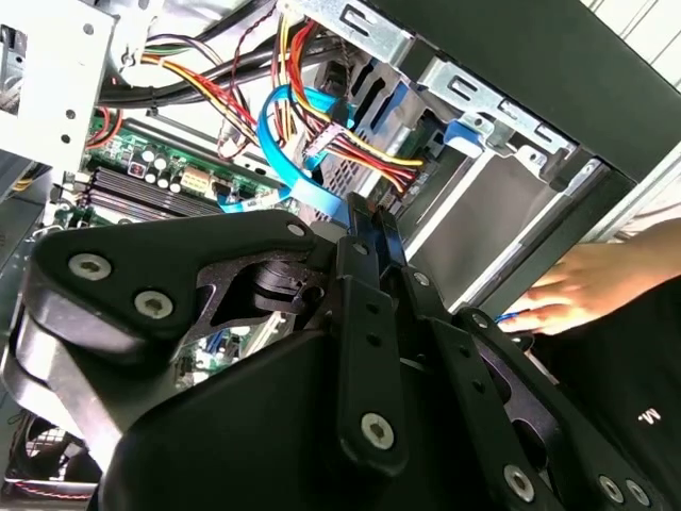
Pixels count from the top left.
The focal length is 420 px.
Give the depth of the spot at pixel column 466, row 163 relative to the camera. 20.0 cm
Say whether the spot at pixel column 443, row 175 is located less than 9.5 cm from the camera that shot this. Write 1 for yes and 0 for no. 0
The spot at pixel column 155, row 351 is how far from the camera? 6.7 cm
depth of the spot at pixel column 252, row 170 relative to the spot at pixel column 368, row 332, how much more 25.5 cm
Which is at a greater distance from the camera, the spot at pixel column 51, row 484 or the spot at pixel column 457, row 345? the spot at pixel column 51, row 484
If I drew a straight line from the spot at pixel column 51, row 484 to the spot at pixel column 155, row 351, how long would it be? 34.3 cm
